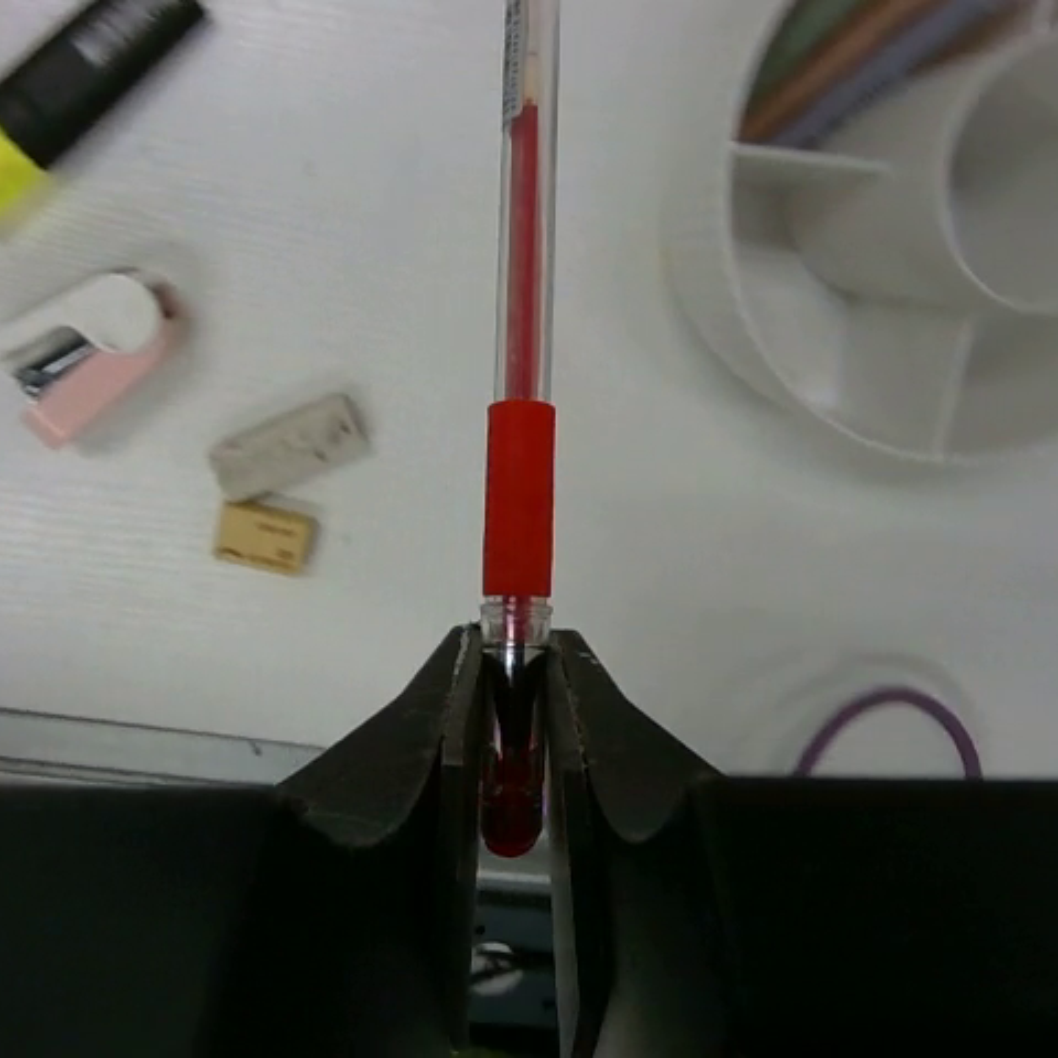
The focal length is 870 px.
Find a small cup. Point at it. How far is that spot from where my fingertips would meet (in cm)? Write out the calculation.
Where the fingertips would meet: at (513, 647), depth ≈ 14.9 cm
Small cup: at (1041, 155), depth ≈ 24.3 cm
Ahead = object depth − fingertip depth = 24.3 − 14.9 = 9.4 cm
Right of the fingertips ≈ 15.0 cm
Down from the fingertips ≈ -12.5 cm
Total distance = √(ahead² + right² + down²) = √(9.4² + 15.0² + (-12.5)²) = 21.7 cm
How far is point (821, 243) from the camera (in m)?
0.268
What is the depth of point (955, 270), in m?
0.204
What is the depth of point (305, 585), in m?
0.336
